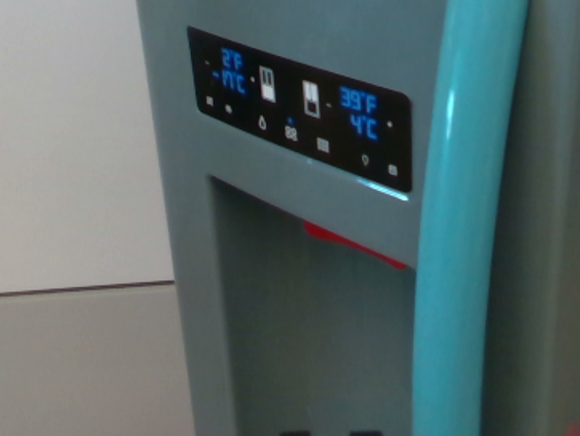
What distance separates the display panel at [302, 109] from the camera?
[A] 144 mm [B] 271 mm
B
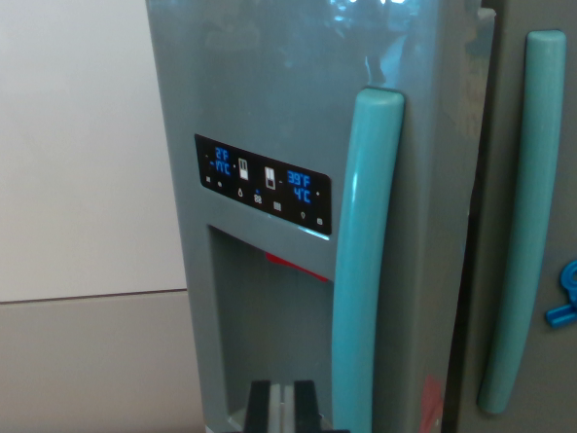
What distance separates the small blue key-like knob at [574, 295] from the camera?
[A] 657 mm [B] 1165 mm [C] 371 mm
C
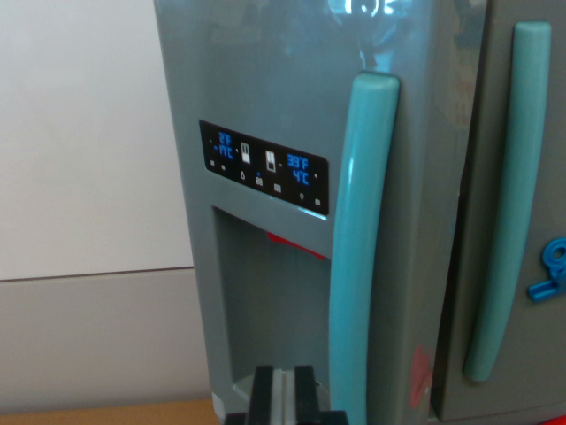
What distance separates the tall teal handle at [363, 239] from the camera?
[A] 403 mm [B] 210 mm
B
